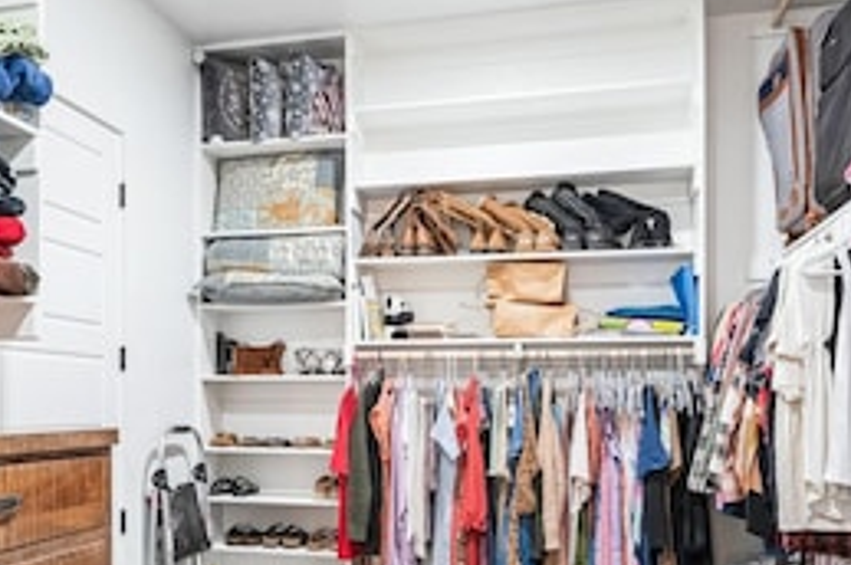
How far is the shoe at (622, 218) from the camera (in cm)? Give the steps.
Edges: (583, 197), (672, 233)
Physical size parallel to the image plane ≈ 36.2 cm
Apparent size = sqrt((672 - 583)^2 + (233 - 197)^2) = 96 px
Focal length ≈ 1010 px
Depth = focal length * physical size / apparent size = 1010 * 36.2 / 96 = 380.9 cm
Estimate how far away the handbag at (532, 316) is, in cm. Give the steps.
Edges: (489, 318), (576, 318)
Physical size parallel to the image plane ≈ 33.1 cm
Apparent size = 576 - 489 = 87 px
Depth = focal length * physical size / apparent size = 1010 * 33.1 / 87 = 384.3 cm
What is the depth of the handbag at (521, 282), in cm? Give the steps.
Edges: (484, 282), (568, 282)
Physical size parallel to the image plane ≈ 32.4 cm
Apparent size = 568 - 484 = 84 px
Depth = focal length * physical size / apparent size = 1010 * 32.4 / 84 = 389.6 cm
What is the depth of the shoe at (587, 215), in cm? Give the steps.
Edges: (566, 182), (604, 248)
Physical size parallel to the image plane ≈ 28.9 cm
Apparent size = sqrt((604 - 566)^2 + (248 - 182)^2) = 76 px
Depth = focal length * physical size / apparent size = 1010 * 28.9 / 76 = 384.1 cm
